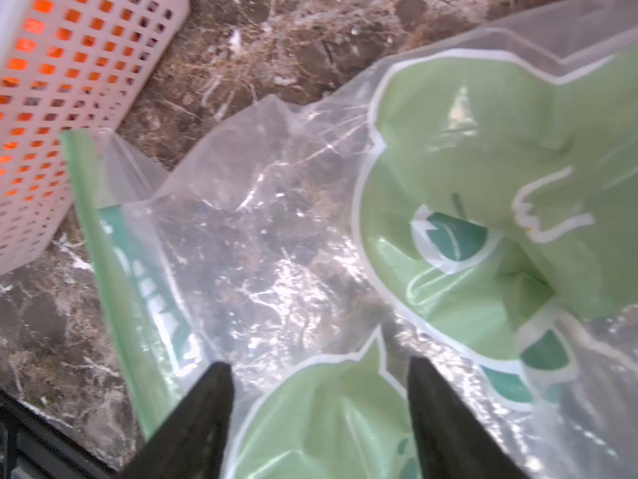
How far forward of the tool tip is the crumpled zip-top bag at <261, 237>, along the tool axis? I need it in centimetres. 11.1
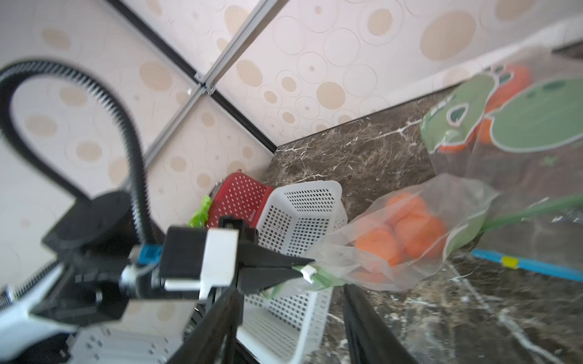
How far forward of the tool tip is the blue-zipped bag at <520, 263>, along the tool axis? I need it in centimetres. 12.2
